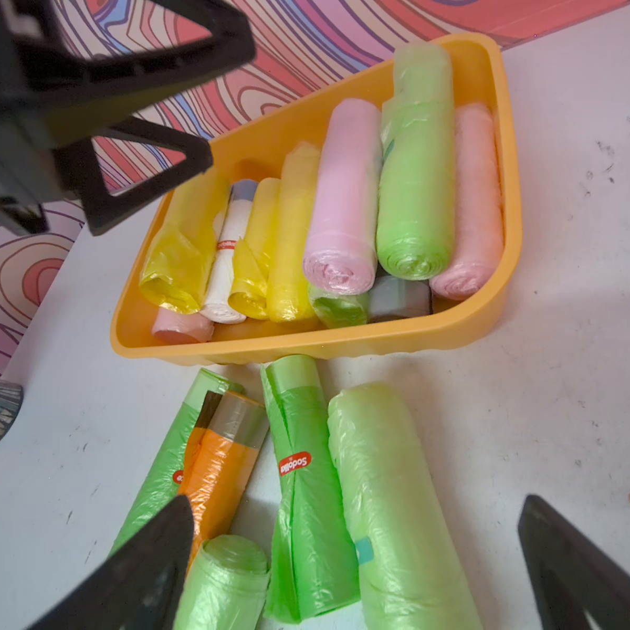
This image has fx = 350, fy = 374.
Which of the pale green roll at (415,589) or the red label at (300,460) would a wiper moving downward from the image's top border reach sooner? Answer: the red label
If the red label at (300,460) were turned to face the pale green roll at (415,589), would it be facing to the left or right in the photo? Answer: right
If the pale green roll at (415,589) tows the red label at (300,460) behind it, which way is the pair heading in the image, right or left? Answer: right
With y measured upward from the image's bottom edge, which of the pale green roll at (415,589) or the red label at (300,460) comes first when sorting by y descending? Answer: the red label
